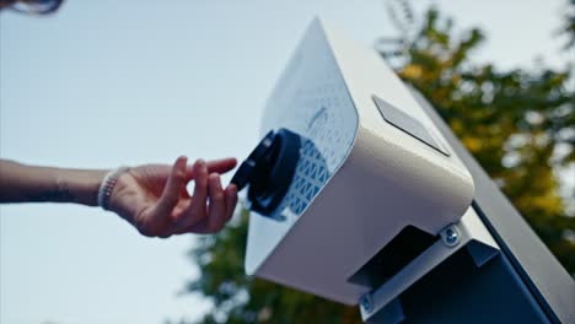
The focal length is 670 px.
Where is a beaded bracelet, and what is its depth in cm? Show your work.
Pixel: (109, 185)
Edge pixels: (98, 205), (119, 167)
Size in the image = sqrt((119 - 98)^2 + (205 - 167)^2) = 43 px
Actual size: about 5.8 cm
Depth = focal length * actual size / size in the image = 670 * 5.8 / 43 = 90.4 cm
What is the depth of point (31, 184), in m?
0.82
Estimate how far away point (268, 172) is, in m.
0.87
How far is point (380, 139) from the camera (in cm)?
71.6
